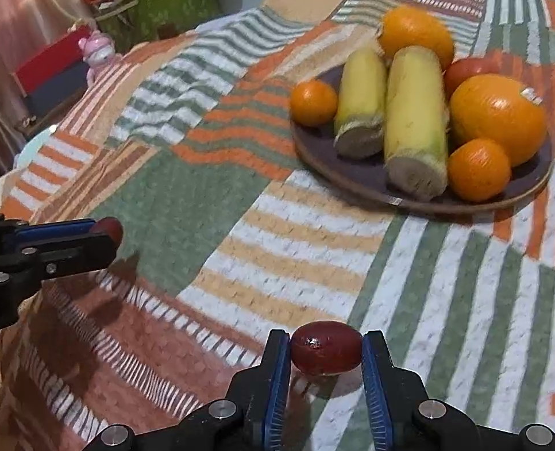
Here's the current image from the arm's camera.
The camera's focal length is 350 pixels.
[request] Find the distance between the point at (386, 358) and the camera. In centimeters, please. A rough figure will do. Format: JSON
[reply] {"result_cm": 9}
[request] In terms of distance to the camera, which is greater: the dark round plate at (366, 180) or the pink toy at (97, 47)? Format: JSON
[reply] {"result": "pink toy"}
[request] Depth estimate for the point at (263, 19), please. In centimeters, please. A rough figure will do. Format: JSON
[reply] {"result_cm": 42}
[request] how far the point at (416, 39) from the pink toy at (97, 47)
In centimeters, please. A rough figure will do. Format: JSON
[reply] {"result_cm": 92}
